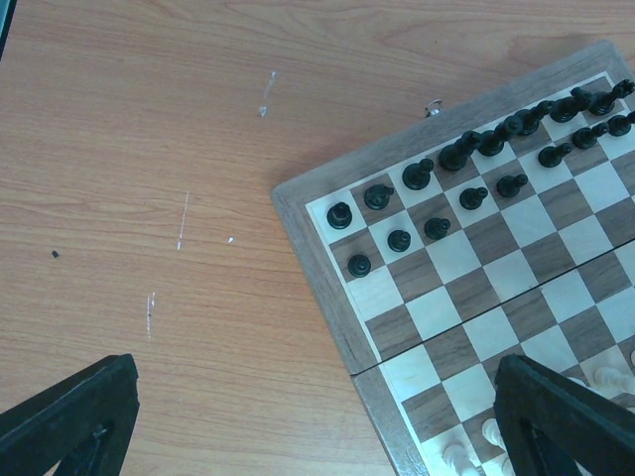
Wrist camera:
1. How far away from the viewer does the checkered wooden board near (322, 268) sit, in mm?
272 mm
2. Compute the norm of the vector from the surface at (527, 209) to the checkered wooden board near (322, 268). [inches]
6.0 in
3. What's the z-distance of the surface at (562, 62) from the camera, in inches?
11.5 in
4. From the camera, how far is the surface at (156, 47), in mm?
320 mm
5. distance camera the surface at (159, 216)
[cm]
30.2 cm
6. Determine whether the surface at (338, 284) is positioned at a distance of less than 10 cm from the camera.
No
